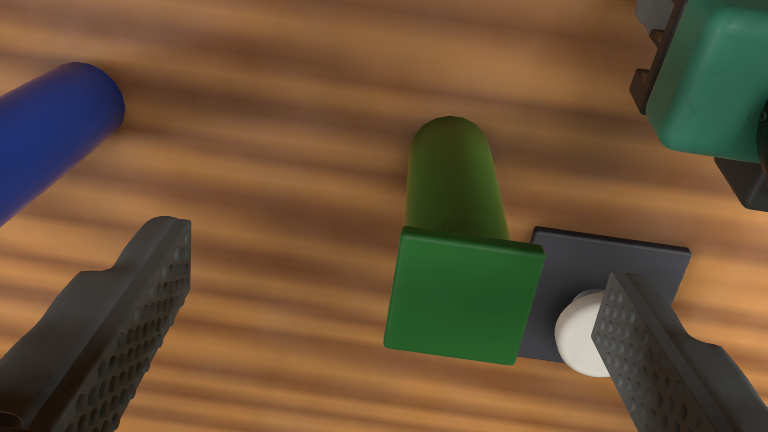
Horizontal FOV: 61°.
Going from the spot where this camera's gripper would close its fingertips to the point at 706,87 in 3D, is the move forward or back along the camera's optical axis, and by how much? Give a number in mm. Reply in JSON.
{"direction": "forward", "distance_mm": 33}

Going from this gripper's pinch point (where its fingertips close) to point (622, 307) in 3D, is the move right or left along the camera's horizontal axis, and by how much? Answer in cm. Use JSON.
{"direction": "right", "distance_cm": 5.2}

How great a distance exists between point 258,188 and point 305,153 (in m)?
0.036

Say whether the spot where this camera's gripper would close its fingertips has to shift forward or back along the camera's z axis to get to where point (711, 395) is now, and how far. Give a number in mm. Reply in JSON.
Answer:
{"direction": "back", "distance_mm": 45}

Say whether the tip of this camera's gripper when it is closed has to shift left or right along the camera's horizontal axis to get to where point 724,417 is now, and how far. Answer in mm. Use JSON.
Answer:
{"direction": "right", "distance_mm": 56}

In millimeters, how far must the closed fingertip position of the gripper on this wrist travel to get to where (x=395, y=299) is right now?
70

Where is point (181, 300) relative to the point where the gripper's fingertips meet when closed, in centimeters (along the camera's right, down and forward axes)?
(-5.2, 0.4, -0.9)

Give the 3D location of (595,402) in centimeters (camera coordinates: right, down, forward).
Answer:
(14.0, 12.3, 43.2)

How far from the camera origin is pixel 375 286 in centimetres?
39.9

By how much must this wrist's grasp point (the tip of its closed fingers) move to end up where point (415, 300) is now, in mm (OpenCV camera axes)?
(7, 14, 68)

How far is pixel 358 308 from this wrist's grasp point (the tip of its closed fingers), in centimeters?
24.8

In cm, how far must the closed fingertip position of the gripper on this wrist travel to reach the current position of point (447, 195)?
10.3

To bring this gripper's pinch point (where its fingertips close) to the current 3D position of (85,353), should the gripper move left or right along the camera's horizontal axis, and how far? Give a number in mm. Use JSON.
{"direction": "left", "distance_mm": 53}

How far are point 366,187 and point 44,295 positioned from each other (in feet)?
0.732

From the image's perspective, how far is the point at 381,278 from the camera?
39.6 cm

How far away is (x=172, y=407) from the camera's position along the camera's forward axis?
1.497 ft

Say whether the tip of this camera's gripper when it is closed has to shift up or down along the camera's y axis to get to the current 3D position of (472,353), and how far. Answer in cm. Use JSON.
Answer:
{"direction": "down", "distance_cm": 3.5}

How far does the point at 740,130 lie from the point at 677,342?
10.2 cm

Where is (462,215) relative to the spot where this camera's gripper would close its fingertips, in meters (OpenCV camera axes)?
(0.026, -0.016, 0.081)

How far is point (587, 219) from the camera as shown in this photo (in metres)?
0.370
